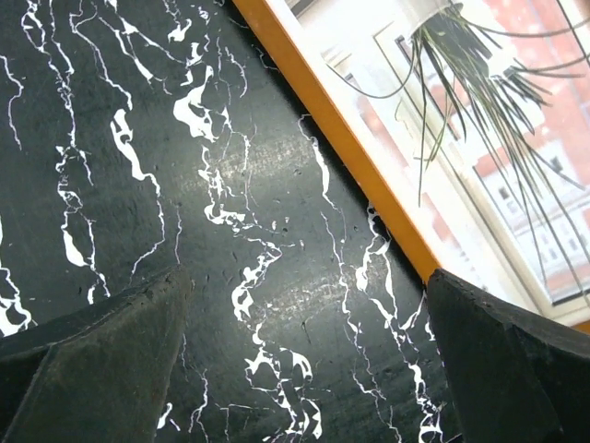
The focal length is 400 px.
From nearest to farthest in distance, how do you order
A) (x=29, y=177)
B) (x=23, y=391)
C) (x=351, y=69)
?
(x=23, y=391) < (x=29, y=177) < (x=351, y=69)

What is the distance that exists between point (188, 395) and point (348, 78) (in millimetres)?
280

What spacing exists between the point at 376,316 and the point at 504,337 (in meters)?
0.275

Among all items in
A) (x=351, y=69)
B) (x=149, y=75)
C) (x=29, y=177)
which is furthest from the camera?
(x=351, y=69)

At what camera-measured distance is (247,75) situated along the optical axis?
0.322m

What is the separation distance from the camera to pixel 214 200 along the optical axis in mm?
313

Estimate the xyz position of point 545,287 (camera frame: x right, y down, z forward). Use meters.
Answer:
(0.222, 0.058, 0.340)

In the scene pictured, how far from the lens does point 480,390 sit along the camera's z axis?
9.9cm

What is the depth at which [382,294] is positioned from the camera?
0.356m

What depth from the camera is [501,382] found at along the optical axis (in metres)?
0.088

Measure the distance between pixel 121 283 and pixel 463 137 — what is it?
0.285 meters

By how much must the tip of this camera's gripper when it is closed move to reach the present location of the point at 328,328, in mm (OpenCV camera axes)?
(24, 72, 191)

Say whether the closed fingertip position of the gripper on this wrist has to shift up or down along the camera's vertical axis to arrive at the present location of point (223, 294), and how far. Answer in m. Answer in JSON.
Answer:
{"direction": "down", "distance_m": 0.038}

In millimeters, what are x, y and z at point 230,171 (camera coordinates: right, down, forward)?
(-50, -40, 317)

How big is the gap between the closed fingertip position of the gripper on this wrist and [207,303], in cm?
18.2

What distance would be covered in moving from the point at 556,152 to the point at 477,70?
88mm

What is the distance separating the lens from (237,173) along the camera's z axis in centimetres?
31.9

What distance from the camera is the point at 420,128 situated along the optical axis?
1.061 ft

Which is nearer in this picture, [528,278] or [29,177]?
[29,177]

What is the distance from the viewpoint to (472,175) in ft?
1.066

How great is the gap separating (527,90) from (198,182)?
25.5 cm

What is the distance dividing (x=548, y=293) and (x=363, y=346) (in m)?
0.172

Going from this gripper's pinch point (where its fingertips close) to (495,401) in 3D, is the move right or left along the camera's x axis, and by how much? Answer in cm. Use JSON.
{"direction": "right", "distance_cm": 4.3}

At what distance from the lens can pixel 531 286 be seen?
1.128 feet

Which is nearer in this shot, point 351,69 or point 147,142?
point 147,142

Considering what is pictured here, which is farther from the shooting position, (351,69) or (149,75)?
(351,69)

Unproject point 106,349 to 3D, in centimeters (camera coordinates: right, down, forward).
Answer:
(-4.3, 2.9, 9.1)
